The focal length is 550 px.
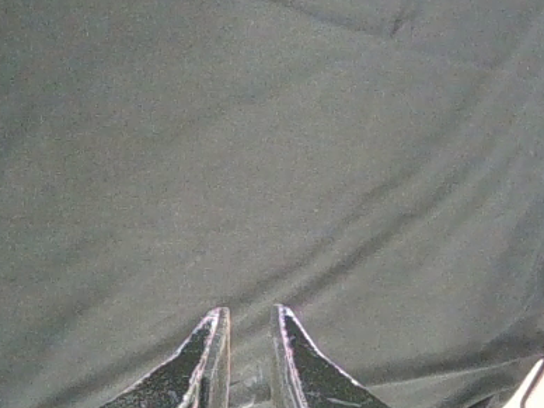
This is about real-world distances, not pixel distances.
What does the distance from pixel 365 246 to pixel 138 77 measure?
18.7 cm

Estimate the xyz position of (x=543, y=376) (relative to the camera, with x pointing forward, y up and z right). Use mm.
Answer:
(579, -184, 290)

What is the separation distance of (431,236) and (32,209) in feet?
0.885

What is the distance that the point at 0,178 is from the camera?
0.756 feet

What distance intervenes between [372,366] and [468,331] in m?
0.108

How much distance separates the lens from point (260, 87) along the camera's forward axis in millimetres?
282

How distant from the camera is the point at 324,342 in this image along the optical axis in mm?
381

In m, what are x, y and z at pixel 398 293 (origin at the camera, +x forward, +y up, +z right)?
(0.402, -0.066, 0.093)

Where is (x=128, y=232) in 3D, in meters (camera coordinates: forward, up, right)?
(0.272, -0.014, -0.072)

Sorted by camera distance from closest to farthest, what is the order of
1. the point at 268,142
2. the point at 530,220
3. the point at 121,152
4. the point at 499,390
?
the point at 121,152, the point at 268,142, the point at 530,220, the point at 499,390

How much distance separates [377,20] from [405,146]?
82 mm

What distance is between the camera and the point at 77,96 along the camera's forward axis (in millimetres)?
236

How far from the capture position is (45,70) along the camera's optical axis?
0.226 m

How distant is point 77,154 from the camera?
0.245m

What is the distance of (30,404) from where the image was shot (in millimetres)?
276

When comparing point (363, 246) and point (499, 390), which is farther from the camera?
point (499, 390)

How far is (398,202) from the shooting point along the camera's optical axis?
36.6 cm

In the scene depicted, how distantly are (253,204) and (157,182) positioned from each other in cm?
5.8

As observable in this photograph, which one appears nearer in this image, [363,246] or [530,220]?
[363,246]

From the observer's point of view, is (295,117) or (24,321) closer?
(24,321)

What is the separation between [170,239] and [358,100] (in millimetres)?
131

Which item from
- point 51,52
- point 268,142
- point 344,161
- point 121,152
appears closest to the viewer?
point 51,52

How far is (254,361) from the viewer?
1.150ft
